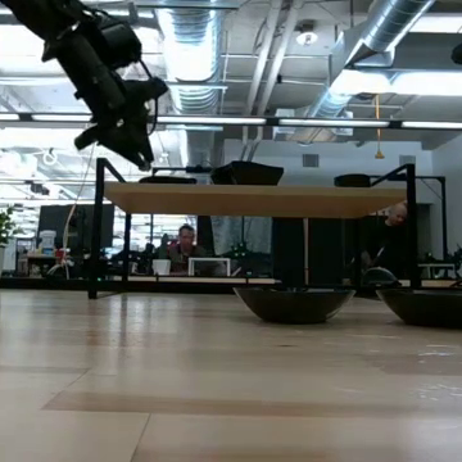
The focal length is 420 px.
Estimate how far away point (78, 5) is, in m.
0.59
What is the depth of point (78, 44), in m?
0.60
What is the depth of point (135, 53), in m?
0.68
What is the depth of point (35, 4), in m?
0.56
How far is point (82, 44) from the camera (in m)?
0.60
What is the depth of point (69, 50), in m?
0.60
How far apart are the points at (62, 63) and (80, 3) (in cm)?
8.6
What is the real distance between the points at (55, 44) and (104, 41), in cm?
7.7
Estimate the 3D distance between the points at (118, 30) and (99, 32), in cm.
3.5
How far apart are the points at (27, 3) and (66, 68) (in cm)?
9.2
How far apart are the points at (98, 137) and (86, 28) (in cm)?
15.7
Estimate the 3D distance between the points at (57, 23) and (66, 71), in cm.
6.3
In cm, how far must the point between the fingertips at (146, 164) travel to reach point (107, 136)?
7.5
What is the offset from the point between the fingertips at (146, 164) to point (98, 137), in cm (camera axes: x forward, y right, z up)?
-0.7, -7.6, 4.1
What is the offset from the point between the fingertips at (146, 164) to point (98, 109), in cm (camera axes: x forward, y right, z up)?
-4.6, -6.7, 7.5
